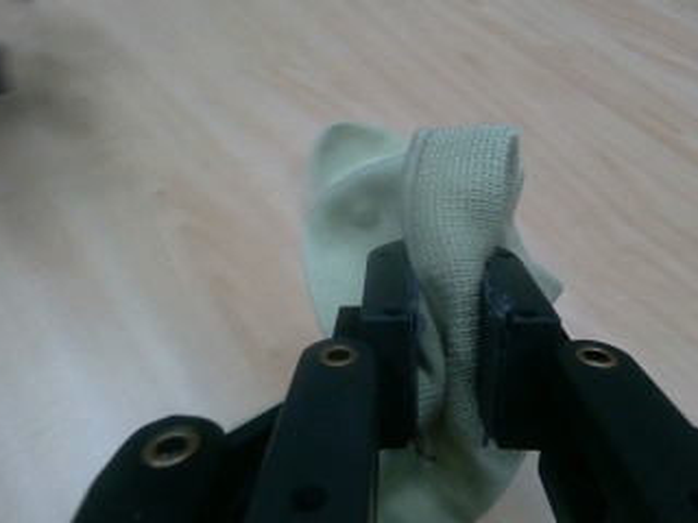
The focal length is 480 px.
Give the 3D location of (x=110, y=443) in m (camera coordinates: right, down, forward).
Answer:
(-0.098, 0.076, 0.205)

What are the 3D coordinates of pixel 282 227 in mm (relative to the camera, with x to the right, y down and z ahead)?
(-35, -18, 259)

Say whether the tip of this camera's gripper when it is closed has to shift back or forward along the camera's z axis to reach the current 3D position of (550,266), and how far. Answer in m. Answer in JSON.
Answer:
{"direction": "forward", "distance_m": 0.131}

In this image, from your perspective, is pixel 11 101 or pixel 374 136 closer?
pixel 374 136

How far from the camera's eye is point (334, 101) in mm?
309

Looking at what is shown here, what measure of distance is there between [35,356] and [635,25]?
44.9 cm

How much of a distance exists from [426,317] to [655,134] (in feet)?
0.95

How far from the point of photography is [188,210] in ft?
0.87

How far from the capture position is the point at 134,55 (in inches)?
13.13

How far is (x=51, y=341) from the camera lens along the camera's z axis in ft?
0.75

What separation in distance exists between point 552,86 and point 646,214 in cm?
11.4

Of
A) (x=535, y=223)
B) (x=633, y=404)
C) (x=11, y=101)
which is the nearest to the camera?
(x=633, y=404)

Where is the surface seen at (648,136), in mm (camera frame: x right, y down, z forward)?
(195, -82, 289)

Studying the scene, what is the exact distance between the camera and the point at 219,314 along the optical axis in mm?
234

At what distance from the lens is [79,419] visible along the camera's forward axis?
0.691 ft

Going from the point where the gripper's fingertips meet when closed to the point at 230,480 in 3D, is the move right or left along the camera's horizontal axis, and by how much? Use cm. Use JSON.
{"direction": "left", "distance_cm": 3.5}

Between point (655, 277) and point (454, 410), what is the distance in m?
0.21

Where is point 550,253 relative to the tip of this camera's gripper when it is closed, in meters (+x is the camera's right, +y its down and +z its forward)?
(0.090, -0.011, 0.135)

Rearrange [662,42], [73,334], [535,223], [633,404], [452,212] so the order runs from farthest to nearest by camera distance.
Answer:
[662,42]
[535,223]
[73,334]
[452,212]
[633,404]

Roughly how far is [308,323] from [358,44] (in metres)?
0.22

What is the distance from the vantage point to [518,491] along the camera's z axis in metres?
0.19

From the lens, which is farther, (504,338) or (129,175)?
(129,175)

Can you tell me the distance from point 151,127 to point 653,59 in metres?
0.35

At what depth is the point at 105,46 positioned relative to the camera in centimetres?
33.9

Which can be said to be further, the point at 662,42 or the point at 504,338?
the point at 662,42

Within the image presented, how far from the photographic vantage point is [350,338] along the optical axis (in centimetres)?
7.7

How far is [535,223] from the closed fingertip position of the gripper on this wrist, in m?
0.17
